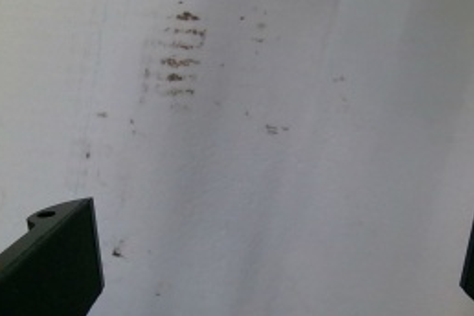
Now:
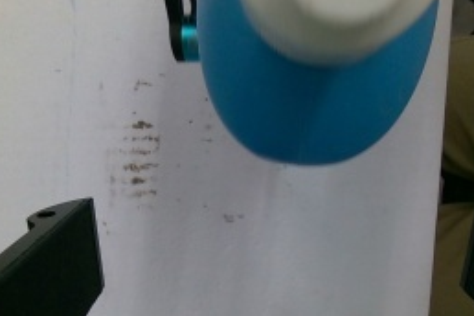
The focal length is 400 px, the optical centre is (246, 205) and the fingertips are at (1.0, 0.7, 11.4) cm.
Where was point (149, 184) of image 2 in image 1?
[187, 83]
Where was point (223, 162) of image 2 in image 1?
[273, 66]
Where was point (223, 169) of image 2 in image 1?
[272, 74]
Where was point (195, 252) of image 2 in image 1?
[229, 164]
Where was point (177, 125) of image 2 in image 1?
[226, 21]
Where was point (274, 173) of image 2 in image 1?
[329, 85]
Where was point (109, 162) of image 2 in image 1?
[145, 54]
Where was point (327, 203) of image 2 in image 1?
[385, 123]
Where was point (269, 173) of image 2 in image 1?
[323, 84]
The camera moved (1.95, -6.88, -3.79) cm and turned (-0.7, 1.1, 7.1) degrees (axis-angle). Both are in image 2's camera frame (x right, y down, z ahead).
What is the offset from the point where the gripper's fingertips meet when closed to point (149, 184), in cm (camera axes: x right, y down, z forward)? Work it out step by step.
Same point in image 1: (187, 83)
Lens distortion: small
Without the rotation = (187, 83) rotated by (0.7, -1.1, -7.1) degrees = (164, 86)
Shift in y = 86 − 184 = -98 px
Pixels from centre = 86 − 205 = -119 px
Depth = (focal length × move down − pixels from centre × move ahead) / shift = (400 × (-6.88) − (-119) × (-3.79)) / (-98) = (-2752 − 451.01) / (-98) = -3203.01 / (-98) = 32.7 cm
Right of the camera = (x − centre x) × depth / focal length = (149 − 246) × 32.7 / 400 = -7.9 cm
Down from the camera = (y − centre y) × depth / focal length = (184 − 205) × 32.7 / 400 = -1.7 cm
Offset = (right, down, depth) − fingertips = (-7.9, -1.7, 32.7) − (1.0, 0.7, 11.4) = (-8.9, -2.4, 21.3) cm
Between the fingers? no
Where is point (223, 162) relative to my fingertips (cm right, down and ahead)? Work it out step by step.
Same point in image 1: (273, 66)
Lens distortion: small
Without the rotation = (273, 66) rotated by (0.7, -1.1, -7.1) degrees = (248, 59)
Shift in y = 59 − 162 = -103 px
Pixels from centre = 59 − 205 = -146 px
Depth = (focal length × move down − pixels from centre × move ahead) / shift = (400 × (-6.88) − (-146) × (-3.79)) / (-103) = (-2752 − 553.34) / (-103) = -3305.34 / (-103) = 32.1 cm
Right of the camera = (x − centre x) × depth / focal length = (223 − 246) × 32.1 / 400 = -1.8 cm
Down from the camera = (y − centre y) × depth / focal length = (162 − 205) × 32.1 / 400 = -3.5 cm
Offset = (right, down, depth) − fingertips = (-1.8, -3.5, 32.1) − (1.0, 0.7, 11.4) = (-2.8, -4.2, 20.7) cm
Between the fingers? no
